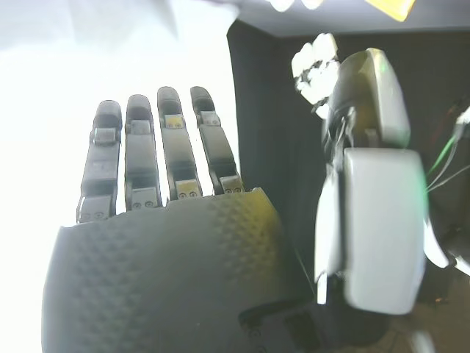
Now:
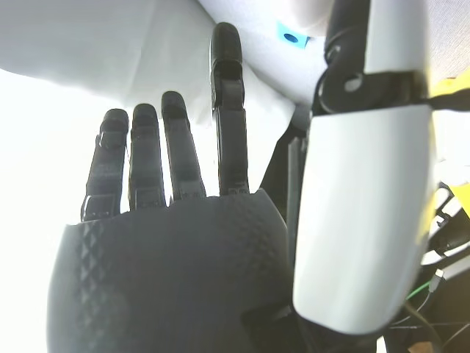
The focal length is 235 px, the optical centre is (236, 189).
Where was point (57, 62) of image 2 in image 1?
[25, 36]
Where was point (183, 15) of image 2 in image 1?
out of view
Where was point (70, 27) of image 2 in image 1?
[22, 11]
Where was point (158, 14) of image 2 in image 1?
out of view
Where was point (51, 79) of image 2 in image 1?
[26, 48]
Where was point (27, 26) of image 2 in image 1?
out of view
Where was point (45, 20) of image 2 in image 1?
out of view
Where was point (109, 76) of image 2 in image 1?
[61, 34]
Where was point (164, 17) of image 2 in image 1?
out of view
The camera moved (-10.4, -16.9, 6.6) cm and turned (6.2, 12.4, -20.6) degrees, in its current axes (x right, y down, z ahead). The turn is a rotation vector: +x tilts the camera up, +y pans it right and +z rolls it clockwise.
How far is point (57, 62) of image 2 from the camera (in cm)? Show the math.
Match in image 1: (25, 36)
Lens distortion: too large to triangulate
Depth ≈ 20.1 cm
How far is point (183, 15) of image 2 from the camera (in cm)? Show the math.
Match in image 1: out of view, so can't triangulate
Depth ≈ 27.7 cm
